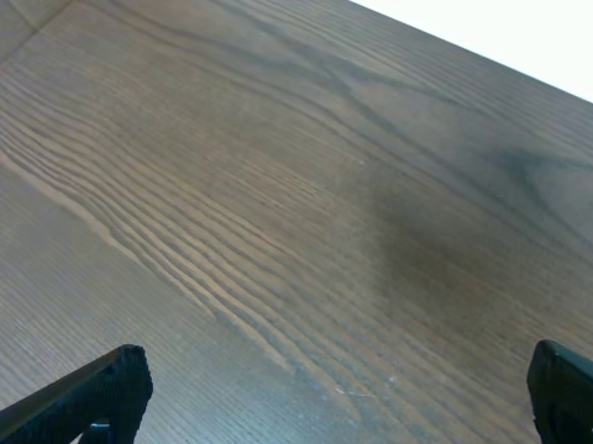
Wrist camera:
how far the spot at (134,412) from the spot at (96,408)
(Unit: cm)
~1.4 centimeters
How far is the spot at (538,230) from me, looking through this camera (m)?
~0.317 meters
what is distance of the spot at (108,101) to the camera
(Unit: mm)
~425 millimeters
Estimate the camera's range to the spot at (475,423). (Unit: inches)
~10.7 inches
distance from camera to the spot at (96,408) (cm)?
~8.3 centimeters
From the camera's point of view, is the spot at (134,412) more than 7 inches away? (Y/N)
N
